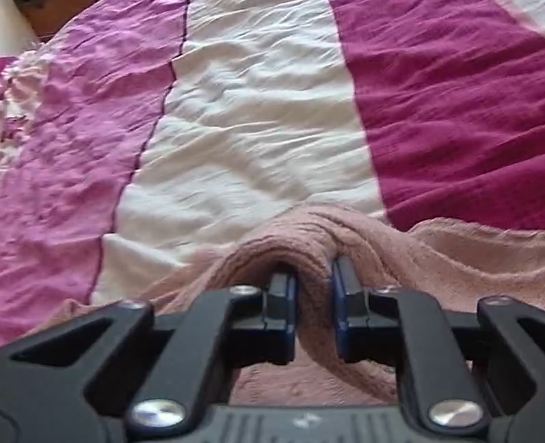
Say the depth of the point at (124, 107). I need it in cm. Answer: 83 cm
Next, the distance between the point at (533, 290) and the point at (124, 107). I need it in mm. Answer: 762 mm
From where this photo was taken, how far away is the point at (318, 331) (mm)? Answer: 133 mm
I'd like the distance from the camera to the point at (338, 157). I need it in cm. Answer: 40 cm
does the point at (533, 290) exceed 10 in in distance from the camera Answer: nope
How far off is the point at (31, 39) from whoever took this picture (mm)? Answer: 2272 mm
